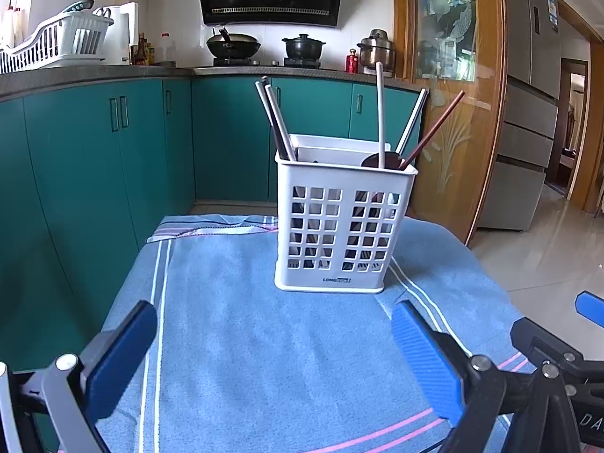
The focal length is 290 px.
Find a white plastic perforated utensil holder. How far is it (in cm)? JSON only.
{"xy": [341, 213], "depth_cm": 29.0}
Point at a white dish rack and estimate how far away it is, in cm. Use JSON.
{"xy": [68, 38], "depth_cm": 50.1}
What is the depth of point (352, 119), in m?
1.420
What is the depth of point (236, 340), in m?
0.270
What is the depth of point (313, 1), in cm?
143.1
